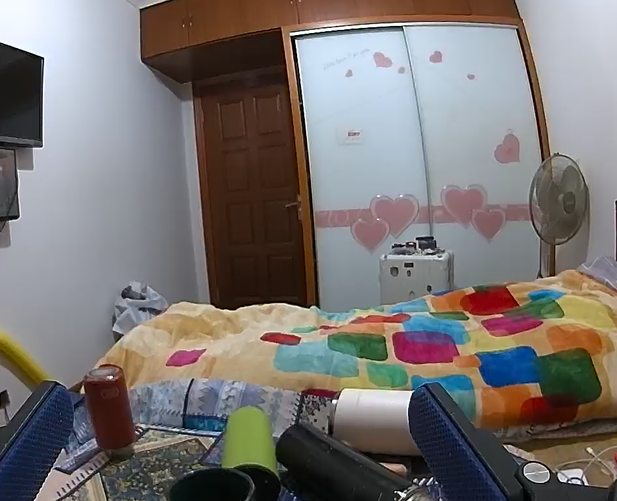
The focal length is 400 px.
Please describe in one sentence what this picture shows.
The picture shows a bedroom with a colourful bedspread, a brown door, sliding panels decorated with pink hearts and a standing fan, with several bottle-like containers in the foreground between two dark blue gripper fingers.
Could you estimate how far the fan at (559,203) is from the camera?
5.4 ft
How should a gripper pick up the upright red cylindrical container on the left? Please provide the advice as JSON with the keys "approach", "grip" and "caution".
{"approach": "from the side, with the jaws level", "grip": "around the middle of the body, with moderate force", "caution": "keep it upright in case it contains liquid"}
What depth would a depth sensor at the camera report for the wardrobe at (413,151)?
7.4 ft
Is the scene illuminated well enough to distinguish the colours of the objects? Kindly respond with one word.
Yes
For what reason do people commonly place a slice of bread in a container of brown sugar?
The bread supplies moisture that keeps the sugar soft.
